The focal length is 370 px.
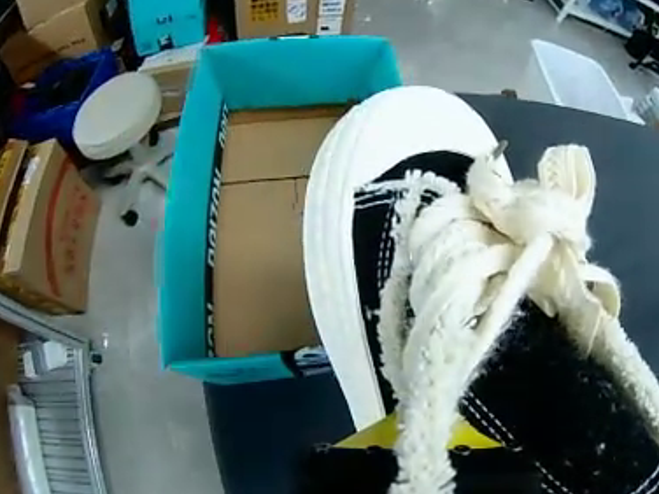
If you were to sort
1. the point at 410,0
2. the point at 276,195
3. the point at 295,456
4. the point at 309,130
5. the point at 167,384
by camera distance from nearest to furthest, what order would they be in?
the point at 295,456 < the point at 276,195 < the point at 309,130 < the point at 167,384 < the point at 410,0

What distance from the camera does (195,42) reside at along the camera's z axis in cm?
128.5

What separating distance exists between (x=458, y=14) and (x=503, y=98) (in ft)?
6.77

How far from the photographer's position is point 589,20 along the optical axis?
2.19m

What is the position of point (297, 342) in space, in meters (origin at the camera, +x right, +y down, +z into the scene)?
(-0.036, 0.097, 0.376)

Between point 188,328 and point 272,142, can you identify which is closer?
point 188,328

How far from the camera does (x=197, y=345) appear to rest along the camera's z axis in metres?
0.31

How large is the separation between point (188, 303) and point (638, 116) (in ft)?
7.48

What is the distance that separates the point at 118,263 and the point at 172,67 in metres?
0.74

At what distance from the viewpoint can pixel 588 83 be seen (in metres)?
0.94

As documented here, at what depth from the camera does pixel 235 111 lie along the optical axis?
479 mm

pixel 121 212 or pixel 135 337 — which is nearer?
pixel 135 337

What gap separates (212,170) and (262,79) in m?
0.13

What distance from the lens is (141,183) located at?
1.34 meters

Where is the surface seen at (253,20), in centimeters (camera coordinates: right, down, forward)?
(-36.3, -91.2, 128.9)

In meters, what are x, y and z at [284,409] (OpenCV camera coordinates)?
(-0.053, 0.164, 0.358)

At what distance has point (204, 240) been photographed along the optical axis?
1.198 feet

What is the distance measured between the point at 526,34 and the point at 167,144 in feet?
7.82

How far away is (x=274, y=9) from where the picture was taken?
1257 mm

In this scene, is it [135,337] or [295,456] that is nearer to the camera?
[295,456]

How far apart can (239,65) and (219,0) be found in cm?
127.0

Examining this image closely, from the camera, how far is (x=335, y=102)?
0.48 m

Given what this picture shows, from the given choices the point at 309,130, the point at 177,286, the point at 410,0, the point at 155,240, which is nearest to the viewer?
the point at 177,286
